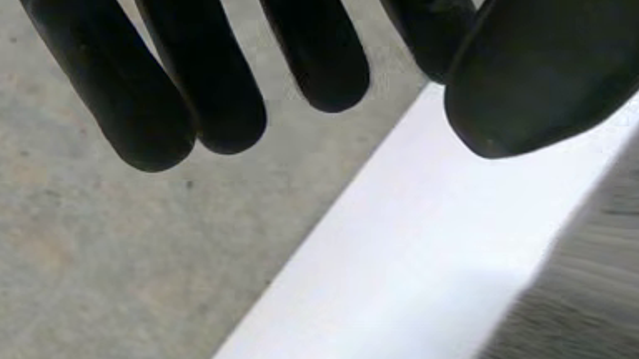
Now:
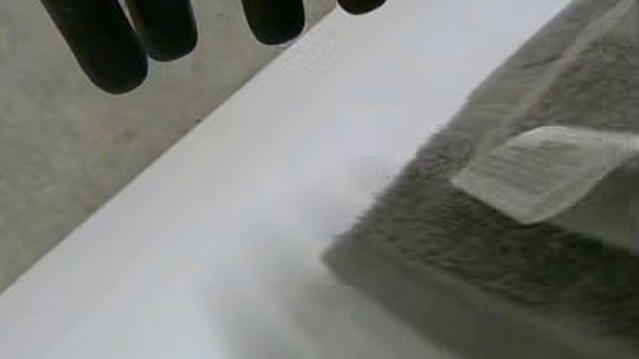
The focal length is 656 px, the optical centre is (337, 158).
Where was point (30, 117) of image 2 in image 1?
[106, 311]
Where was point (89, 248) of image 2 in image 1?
out of view
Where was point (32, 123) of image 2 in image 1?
[109, 317]
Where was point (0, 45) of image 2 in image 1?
[70, 247]
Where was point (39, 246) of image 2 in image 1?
out of view
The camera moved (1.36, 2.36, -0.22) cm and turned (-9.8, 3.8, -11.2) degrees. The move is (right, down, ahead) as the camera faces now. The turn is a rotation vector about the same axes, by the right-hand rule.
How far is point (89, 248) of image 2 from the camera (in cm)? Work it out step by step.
In image 1: out of view, so can't triangulate
Depth: about 44.5 cm
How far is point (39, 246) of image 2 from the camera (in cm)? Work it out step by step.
In image 1: out of view, so can't triangulate
Depth: about 49.8 cm
